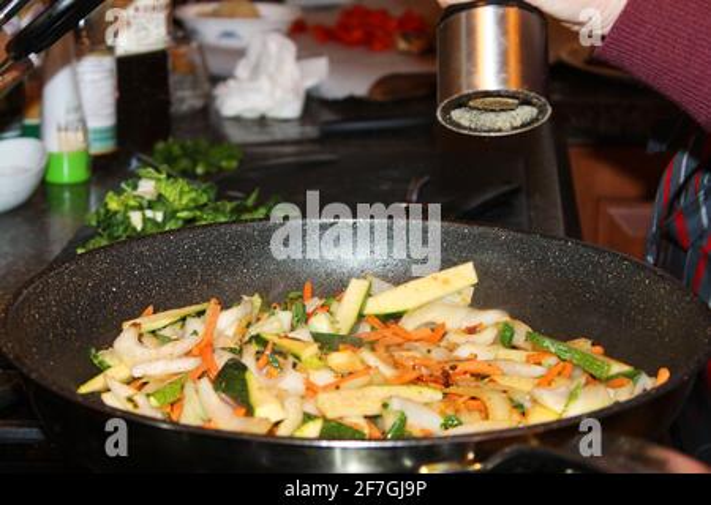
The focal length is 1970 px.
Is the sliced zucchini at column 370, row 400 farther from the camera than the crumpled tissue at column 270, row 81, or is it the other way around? The crumpled tissue.
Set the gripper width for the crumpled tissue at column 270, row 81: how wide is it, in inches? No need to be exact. 4in.
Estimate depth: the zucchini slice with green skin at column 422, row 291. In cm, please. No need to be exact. 101cm.
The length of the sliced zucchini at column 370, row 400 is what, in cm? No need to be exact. 6cm.
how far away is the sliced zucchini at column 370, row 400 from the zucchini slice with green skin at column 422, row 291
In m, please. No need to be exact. 0.13m.
